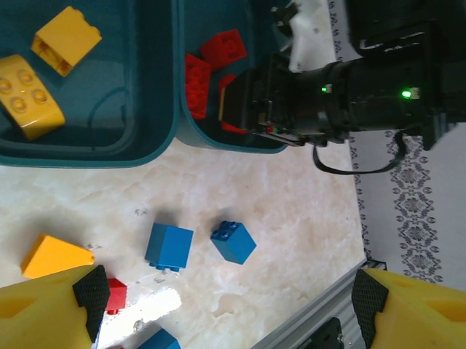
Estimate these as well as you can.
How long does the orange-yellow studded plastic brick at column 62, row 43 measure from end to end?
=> 49 mm or so.
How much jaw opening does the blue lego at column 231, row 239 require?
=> About 40 mm across.
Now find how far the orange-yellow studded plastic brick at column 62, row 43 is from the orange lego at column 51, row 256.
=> I'd say 167 mm.
